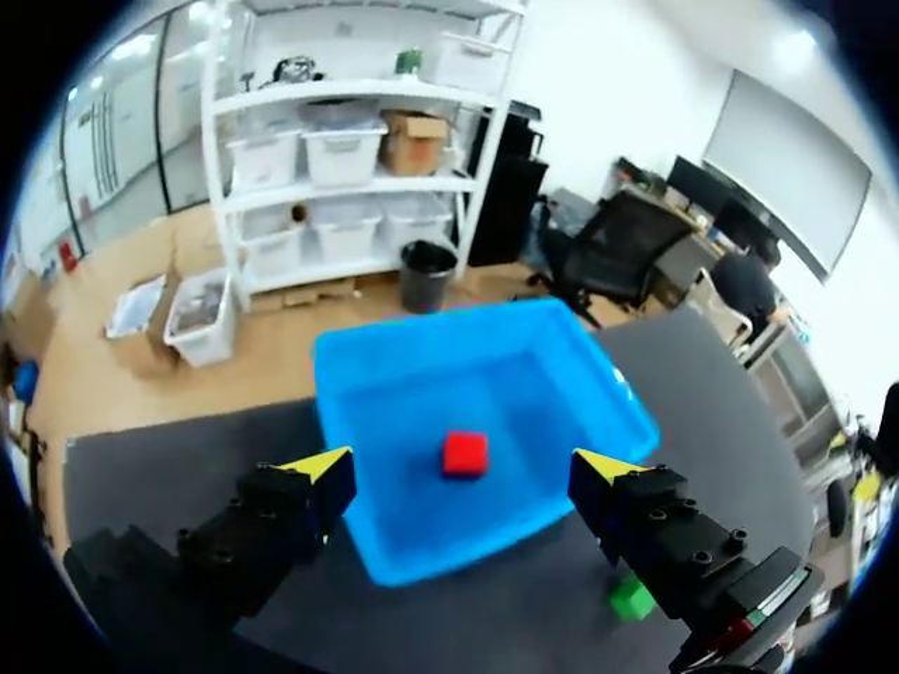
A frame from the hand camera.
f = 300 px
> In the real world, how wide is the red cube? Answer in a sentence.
The span of the red cube from edge to edge is 1.3 inches.
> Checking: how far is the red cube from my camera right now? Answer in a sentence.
Seen from the camera, the red cube lies at a depth of 7.9 inches.
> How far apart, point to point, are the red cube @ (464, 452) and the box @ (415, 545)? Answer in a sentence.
The red cube and the box sit about 3.1 inches from each other.
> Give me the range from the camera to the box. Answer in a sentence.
Relative to the camera, the box sits at a depth of 6.8 inches.
